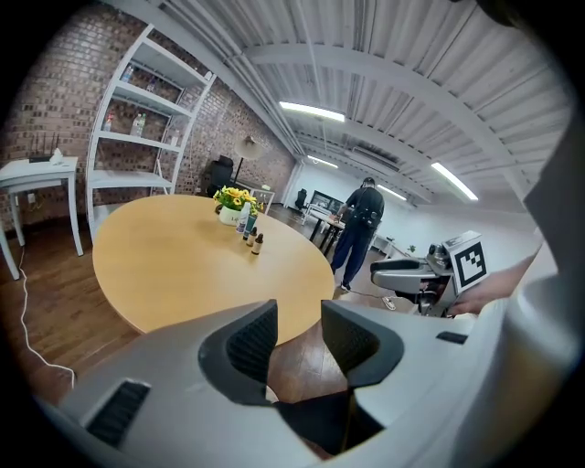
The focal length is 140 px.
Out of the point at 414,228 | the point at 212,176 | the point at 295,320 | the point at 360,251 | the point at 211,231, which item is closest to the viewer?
the point at 295,320

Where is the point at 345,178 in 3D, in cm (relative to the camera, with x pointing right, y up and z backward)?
(198.5, 201.1, -502.8)

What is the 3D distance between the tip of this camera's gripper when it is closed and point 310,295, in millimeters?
340

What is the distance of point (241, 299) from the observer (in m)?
0.301

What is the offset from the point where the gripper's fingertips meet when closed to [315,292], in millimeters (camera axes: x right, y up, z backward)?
(61, -156, -321)

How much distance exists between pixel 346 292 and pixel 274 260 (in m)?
1.934

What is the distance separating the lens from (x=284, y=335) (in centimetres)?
25.5

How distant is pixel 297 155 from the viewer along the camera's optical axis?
5334mm

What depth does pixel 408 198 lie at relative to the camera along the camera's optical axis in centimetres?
461.9

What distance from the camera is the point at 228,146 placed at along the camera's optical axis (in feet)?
8.328

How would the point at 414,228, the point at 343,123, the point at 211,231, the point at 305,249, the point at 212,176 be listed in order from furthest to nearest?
the point at 414,228, the point at 343,123, the point at 212,176, the point at 305,249, the point at 211,231

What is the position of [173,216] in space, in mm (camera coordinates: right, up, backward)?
(-524, 60, -477)

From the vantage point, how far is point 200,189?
7.921 ft

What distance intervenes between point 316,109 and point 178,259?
2.659 m

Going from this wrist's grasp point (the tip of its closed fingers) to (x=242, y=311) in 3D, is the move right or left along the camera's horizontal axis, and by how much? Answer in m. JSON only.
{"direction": "left", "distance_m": 0.045}

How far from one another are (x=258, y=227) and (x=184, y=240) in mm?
428

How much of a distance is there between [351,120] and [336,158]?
96.08 inches

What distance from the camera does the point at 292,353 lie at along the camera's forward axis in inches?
35.03

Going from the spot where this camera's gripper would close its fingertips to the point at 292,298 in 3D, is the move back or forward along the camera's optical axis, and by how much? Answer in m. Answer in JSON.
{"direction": "forward", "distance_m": 0.262}

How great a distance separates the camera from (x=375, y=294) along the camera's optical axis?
86.10 inches

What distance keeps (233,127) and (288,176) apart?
4.005 meters

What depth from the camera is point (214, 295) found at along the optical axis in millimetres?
274

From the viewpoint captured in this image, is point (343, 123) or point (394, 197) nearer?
point (343, 123)

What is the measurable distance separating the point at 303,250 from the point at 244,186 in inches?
105.11

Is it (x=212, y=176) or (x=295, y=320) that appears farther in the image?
(x=212, y=176)

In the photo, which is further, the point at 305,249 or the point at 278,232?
the point at 278,232

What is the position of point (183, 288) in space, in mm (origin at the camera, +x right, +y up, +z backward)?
(-252, -132, -247)
